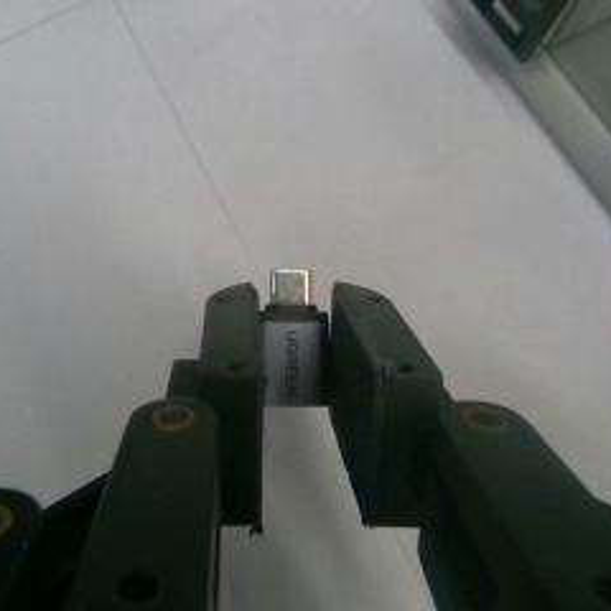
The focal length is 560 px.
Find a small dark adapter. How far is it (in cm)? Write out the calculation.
Pixel: (294, 322)
Opposite edges: (294, 271), (294, 406)
Size in pixels = 406 - 271 = 135 px
Real size ≈ 2.3 cm
Depth = focal length * real size / size in pixels = 560 * 2.3 / 135 = 9.5 cm
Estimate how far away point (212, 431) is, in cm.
6.7
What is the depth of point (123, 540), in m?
0.05
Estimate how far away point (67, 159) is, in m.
0.17
